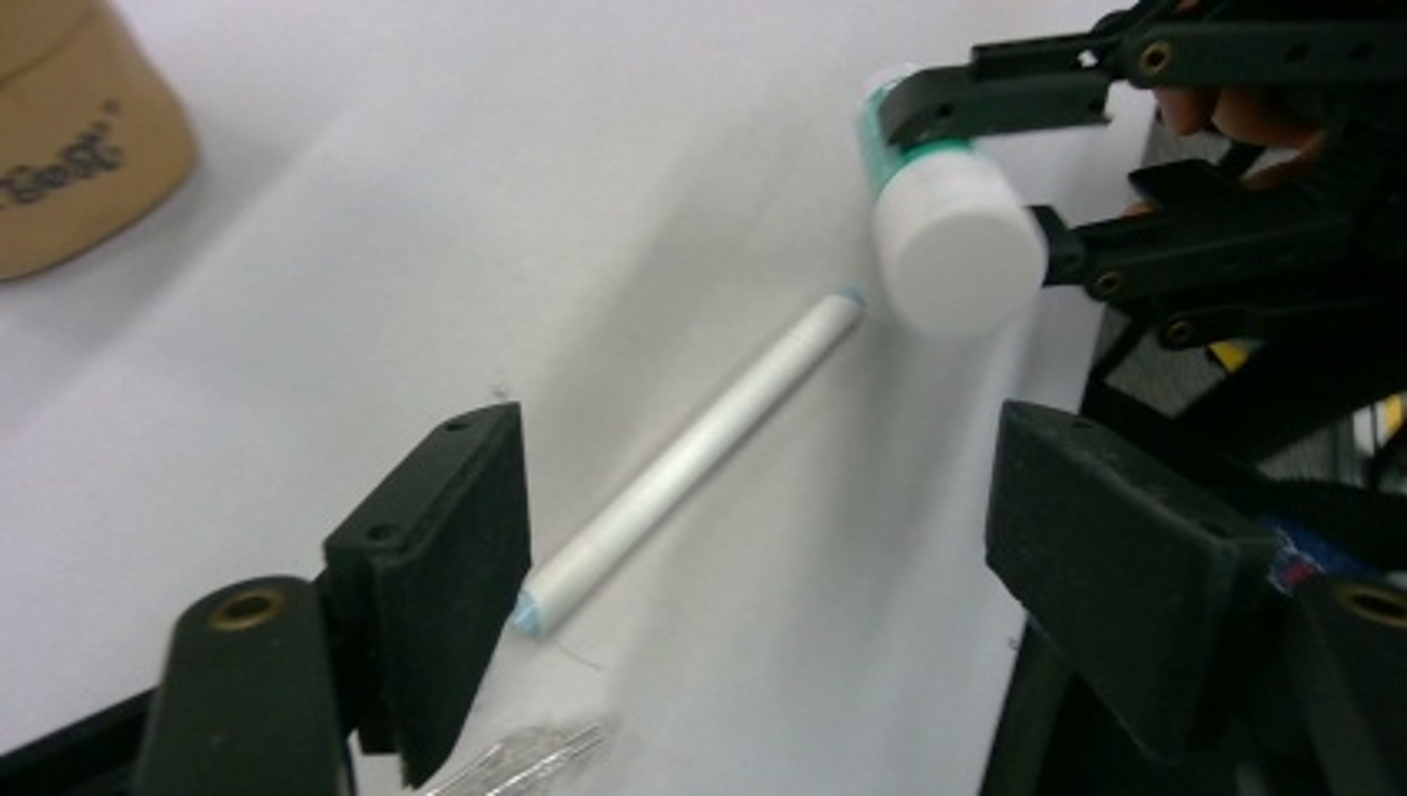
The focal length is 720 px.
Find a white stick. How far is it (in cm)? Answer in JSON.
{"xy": [602, 542], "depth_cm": 19.3}
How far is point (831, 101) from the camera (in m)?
0.287
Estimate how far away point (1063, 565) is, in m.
0.085
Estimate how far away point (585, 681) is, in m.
0.188
